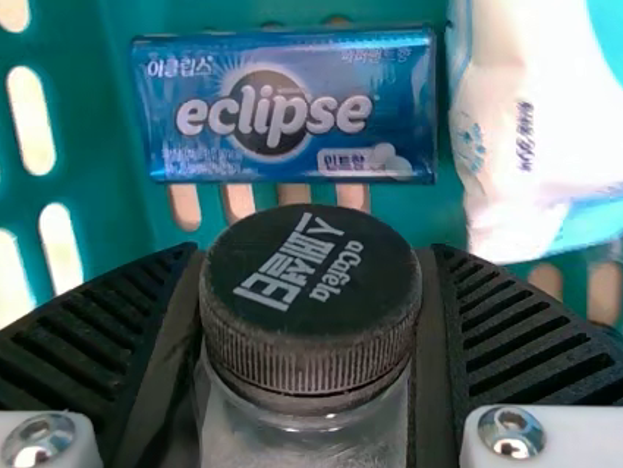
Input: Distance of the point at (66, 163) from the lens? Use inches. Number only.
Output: 6.0
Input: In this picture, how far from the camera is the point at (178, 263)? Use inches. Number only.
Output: 4.6
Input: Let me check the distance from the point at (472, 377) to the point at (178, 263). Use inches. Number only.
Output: 2.5
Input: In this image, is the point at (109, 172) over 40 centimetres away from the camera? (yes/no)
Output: no
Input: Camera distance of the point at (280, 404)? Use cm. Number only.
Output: 9.6
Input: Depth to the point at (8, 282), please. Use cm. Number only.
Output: 13.8
